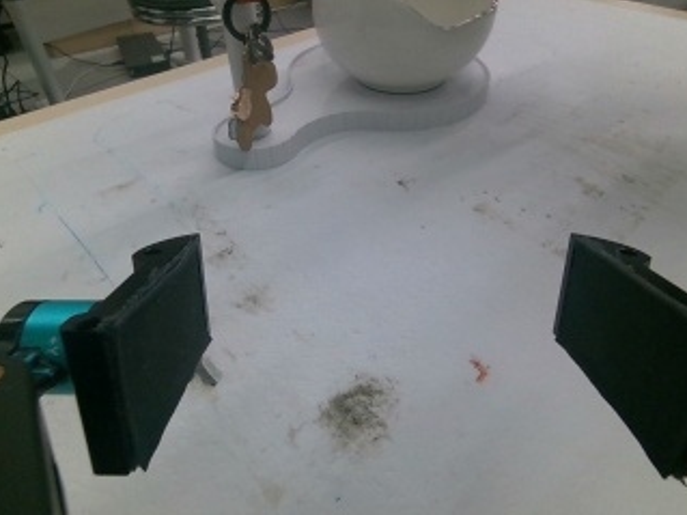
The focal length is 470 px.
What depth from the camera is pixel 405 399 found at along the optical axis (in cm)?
18.6

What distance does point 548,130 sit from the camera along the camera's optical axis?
348mm

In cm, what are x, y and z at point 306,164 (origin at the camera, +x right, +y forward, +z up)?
(-2.4, 31.1, 6.2)

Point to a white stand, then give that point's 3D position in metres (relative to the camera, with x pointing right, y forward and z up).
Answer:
(358,113), at (0.011, 0.340, 0.105)

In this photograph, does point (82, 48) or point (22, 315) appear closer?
point (22, 315)

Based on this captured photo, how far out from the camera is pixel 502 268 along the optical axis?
0.240 metres

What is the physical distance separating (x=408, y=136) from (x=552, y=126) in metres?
0.113

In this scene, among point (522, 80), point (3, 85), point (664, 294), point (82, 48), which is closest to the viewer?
point (664, 294)

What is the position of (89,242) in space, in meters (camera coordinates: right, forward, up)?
(-0.139, 0.254, 0.008)

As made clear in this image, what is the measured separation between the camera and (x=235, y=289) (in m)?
0.228

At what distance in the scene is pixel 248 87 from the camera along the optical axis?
276 mm

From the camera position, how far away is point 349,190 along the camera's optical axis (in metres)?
0.290

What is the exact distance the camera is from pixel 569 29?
1.706 ft

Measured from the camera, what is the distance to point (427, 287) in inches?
9.08

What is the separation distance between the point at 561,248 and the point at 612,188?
3.02 inches

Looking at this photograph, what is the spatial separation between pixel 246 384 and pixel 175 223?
0.391 feet

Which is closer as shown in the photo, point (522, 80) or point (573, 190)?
point (573, 190)

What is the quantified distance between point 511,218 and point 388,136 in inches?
4.53
